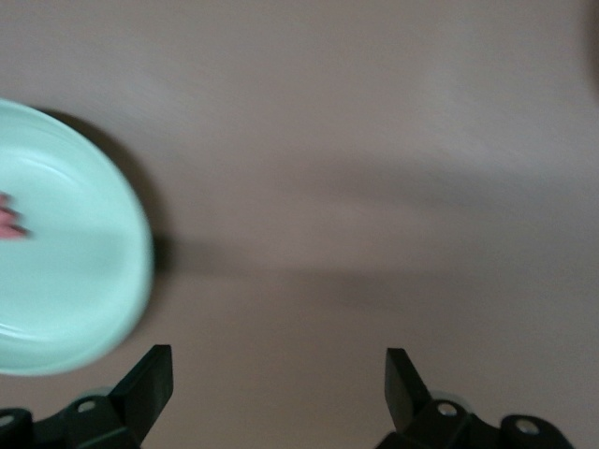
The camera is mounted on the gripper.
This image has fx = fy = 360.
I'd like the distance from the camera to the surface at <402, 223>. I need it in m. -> 0.287 m
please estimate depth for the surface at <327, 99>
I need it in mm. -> 263 mm
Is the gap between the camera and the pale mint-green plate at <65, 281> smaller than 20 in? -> Yep
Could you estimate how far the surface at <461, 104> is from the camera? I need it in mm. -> 269 mm
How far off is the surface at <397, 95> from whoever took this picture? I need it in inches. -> 10.4 in
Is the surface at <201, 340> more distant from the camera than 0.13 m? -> Yep
